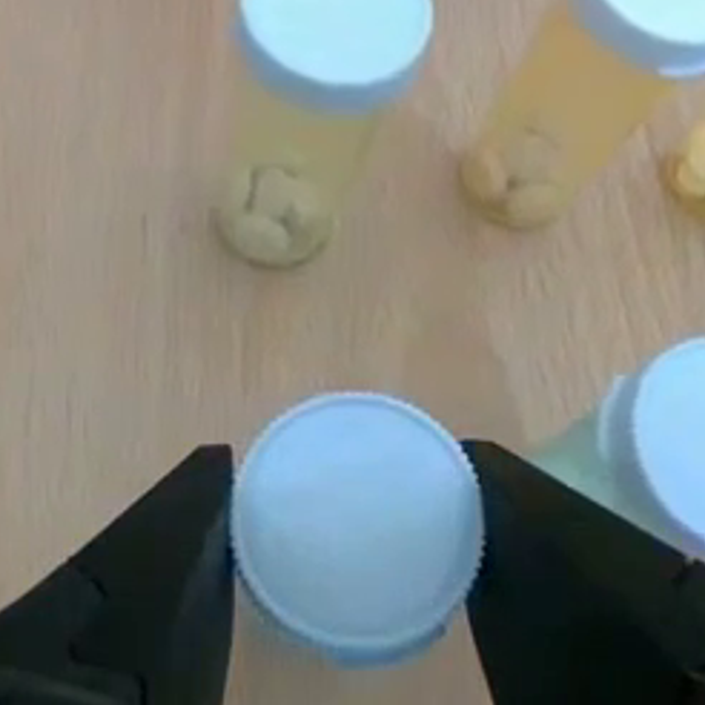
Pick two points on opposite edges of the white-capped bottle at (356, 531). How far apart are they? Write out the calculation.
Actual span ≈ 2.8 cm
Opposite edges: (356, 394), (356, 663)
Span in the image = 663 − 394 = 269 px
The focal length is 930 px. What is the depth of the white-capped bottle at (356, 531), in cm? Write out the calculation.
Distance from the camera = focal length × actual span / span in the image = 930 × 2.8 / 269 = 9.7 cm
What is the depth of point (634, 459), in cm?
10.9
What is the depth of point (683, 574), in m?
0.071
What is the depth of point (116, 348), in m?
0.167
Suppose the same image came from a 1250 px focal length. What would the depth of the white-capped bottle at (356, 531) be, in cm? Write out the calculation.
Distance from the camera = focal length × actual span / span in the image = 1250 × 2.8 / 269 = 13.0 cm
